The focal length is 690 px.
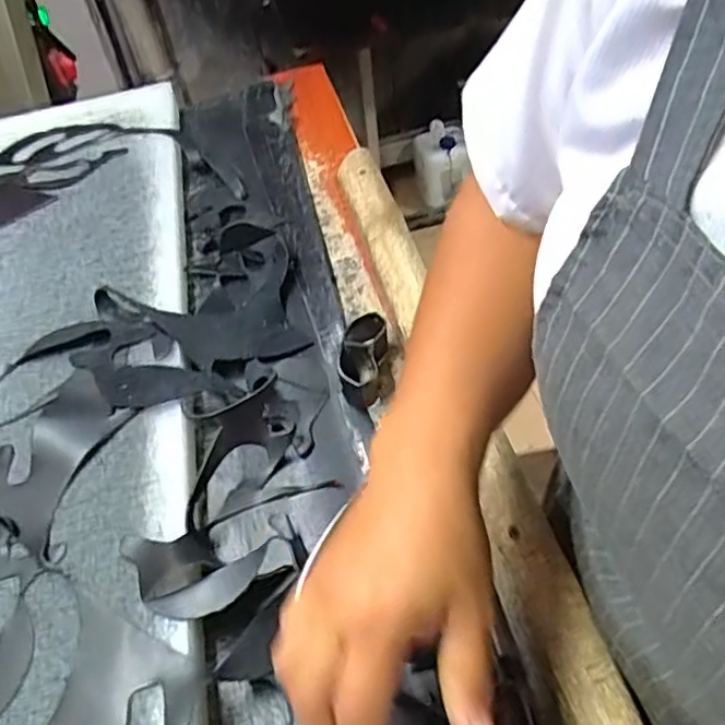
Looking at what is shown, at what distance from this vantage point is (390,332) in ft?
1.987

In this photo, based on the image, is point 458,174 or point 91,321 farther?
point 458,174

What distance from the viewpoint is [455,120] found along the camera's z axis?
7.481 ft

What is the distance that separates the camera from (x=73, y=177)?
806mm

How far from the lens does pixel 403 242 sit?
631 mm

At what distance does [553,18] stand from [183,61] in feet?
7.056

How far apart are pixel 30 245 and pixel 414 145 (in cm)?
175.7

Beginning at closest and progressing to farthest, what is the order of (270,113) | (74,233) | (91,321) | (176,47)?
(91,321) → (74,233) → (270,113) → (176,47)

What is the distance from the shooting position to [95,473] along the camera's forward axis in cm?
51.9

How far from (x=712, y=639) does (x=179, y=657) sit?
307 millimetres

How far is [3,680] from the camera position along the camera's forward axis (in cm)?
42.1

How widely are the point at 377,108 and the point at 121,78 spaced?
806 mm

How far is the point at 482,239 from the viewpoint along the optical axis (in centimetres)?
39.7

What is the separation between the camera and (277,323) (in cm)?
64.2

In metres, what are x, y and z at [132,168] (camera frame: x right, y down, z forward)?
(-0.268, -0.226, 0.807)

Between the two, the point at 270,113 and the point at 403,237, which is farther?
the point at 270,113

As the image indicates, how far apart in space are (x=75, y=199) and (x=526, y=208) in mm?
575

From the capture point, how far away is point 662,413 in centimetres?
22.3

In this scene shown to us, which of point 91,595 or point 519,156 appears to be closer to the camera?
point 519,156

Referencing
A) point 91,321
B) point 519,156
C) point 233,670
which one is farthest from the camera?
point 91,321

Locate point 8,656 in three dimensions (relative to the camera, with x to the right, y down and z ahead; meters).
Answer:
(-0.220, 0.183, 0.431)

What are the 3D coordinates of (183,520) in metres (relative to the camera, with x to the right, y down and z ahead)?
(-0.124, 0.110, 0.483)

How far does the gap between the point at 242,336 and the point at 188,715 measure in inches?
12.90
